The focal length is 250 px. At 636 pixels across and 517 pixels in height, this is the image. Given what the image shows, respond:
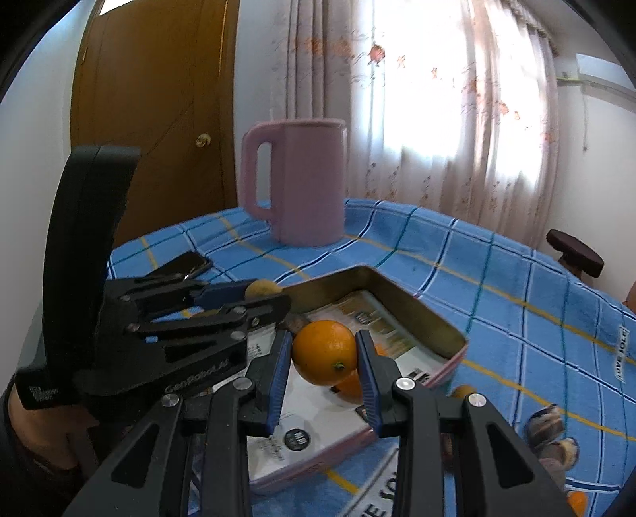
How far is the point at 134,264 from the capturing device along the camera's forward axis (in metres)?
0.32

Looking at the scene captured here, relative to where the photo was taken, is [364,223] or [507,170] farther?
[507,170]

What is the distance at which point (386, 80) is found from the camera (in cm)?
78.2

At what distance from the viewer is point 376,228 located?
0.44 metres

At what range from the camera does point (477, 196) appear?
1.19 metres

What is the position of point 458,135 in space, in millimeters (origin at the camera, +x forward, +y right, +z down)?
(1008, 742, -744)

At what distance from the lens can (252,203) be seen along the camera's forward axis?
0.37 meters

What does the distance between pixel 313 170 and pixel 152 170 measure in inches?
32.57

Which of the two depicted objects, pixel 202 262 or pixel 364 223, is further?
pixel 364 223

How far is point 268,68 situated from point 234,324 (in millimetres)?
981

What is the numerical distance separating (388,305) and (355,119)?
91.4cm

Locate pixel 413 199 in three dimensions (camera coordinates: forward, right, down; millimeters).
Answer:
(1146, 474, -378)

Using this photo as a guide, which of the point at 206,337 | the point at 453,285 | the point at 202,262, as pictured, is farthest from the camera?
the point at 202,262

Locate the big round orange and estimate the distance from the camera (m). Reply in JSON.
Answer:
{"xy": [325, 352], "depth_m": 0.103}

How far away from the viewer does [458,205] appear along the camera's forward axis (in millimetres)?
1182

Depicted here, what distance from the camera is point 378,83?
786mm

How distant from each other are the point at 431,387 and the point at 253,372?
0.13 meters

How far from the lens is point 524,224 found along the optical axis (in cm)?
144.6

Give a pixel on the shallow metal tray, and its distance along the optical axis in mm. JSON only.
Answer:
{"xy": [457, 332], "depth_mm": 177}
